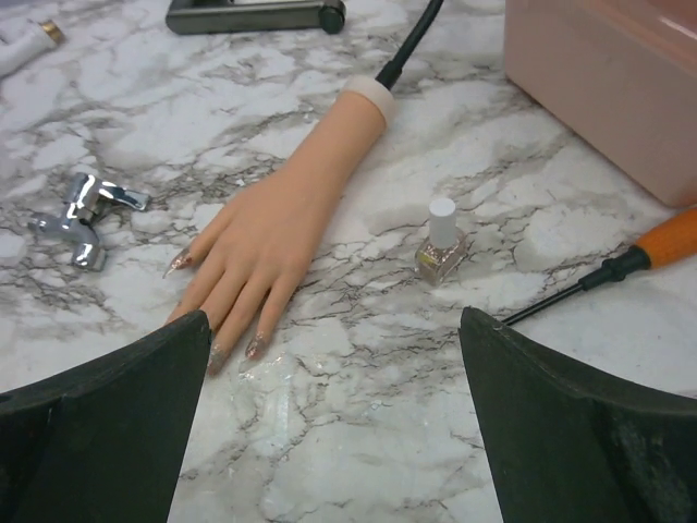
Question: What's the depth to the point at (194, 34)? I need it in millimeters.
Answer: 463 mm

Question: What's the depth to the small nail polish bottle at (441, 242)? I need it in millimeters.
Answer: 267 mm

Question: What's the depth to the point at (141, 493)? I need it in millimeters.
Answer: 103 mm

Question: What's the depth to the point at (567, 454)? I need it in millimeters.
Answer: 80 mm

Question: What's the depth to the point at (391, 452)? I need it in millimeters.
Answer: 263 mm

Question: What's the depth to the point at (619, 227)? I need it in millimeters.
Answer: 301 mm

